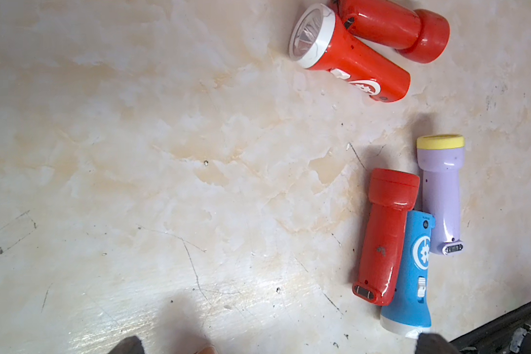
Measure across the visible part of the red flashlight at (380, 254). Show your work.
Real size ≈ 11.7 cm
Endpoints: (371, 302), (397, 171)
Size in pixels = √((397 − 371)² + (302 − 171)²) = 134 px
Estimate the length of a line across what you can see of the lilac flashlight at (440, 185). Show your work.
Real size ≈ 11.9 cm
Endpoints: (440, 134), (440, 254)
Size in pixels = 254 − 134 = 120 px
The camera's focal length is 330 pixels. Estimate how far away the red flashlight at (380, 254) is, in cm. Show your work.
Depth = focal length × real size ÷ size in pixels = 330 × 11.7 ÷ 134 = 28.8 cm
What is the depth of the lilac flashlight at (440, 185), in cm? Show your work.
Depth = focal length × real size ÷ size in pixels = 330 × 11.9 ÷ 120 = 32.7 cm
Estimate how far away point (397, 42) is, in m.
0.315
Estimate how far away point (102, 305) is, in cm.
22.9
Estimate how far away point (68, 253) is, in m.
0.219
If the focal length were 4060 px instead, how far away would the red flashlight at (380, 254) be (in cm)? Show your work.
Depth = focal length × real size ÷ size in pixels = 4060 × 11.7 ÷ 134 = 354.5 cm
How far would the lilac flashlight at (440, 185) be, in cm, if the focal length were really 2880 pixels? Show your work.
Depth = focal length × real size ÷ size in pixels = 2880 × 11.9 ÷ 120 = 285.6 cm
